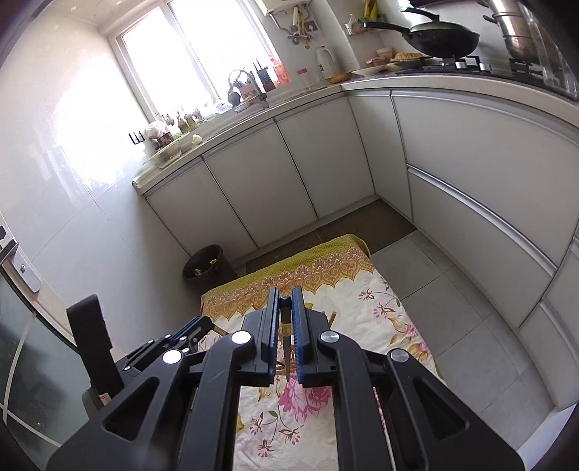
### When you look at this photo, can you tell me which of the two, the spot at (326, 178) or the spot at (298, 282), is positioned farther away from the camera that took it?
spot at (326, 178)

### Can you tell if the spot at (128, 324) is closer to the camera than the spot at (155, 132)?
Yep.

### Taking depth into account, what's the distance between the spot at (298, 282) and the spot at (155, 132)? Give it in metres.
1.467

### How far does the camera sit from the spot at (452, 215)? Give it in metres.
0.648

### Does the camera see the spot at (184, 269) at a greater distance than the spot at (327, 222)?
Nope.

